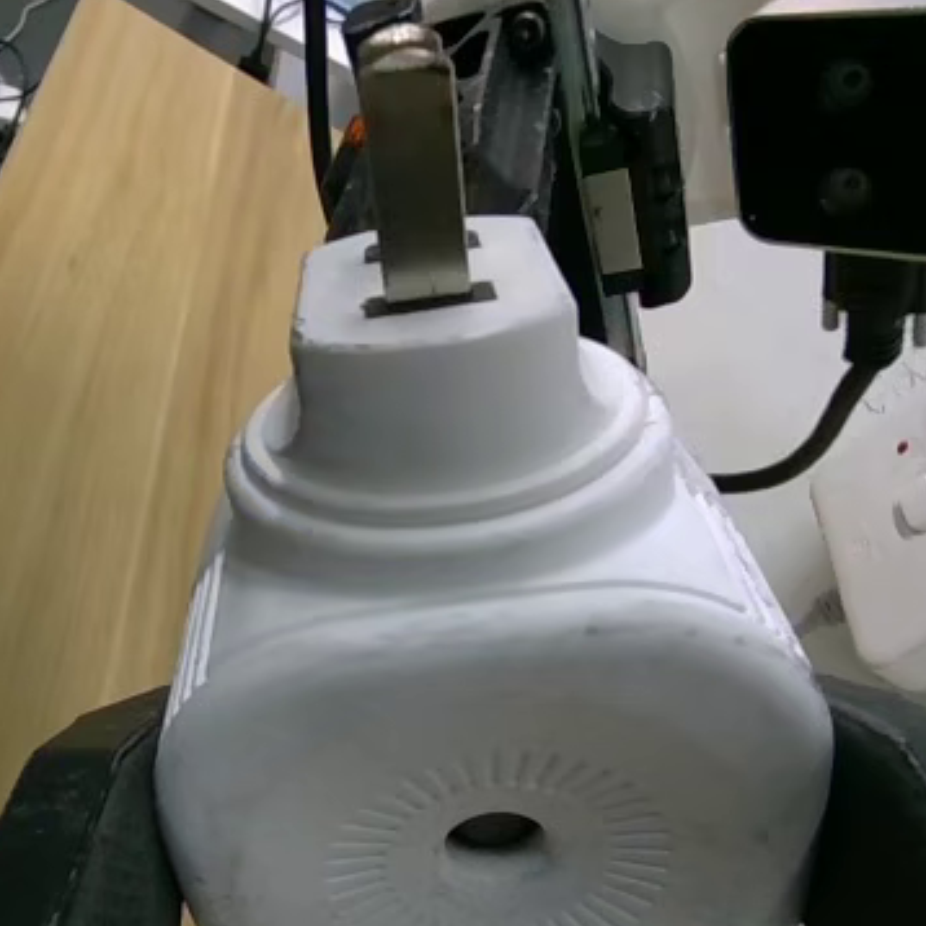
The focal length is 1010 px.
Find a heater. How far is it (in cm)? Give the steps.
Pixel: (500, 756)
Opposite edges: (226, 500), (792, 634)
Apparent span = √((792 - 226)² + (634 - 500)²) = 582 px
True span ≈ 4.6 cm
Depth = focal length · true span / apparent span = 1010 · 4.6 / 582 = 8.0 cm
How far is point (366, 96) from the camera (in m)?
0.07
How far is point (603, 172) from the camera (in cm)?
16.5
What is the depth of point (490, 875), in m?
0.09
